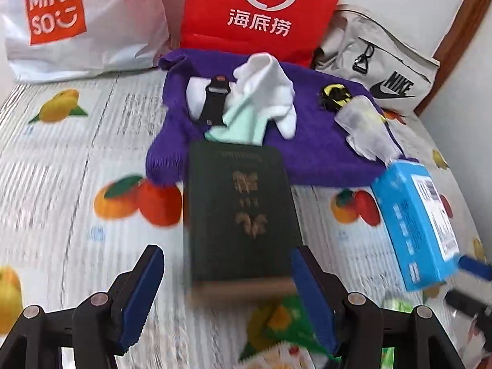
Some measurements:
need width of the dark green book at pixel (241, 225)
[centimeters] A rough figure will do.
~8 cm.
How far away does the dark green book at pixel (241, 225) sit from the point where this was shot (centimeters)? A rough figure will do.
~16 cm.
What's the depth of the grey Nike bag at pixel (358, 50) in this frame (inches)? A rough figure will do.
~14 in.
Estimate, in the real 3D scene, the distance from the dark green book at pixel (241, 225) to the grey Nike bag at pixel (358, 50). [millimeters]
~419 mm.
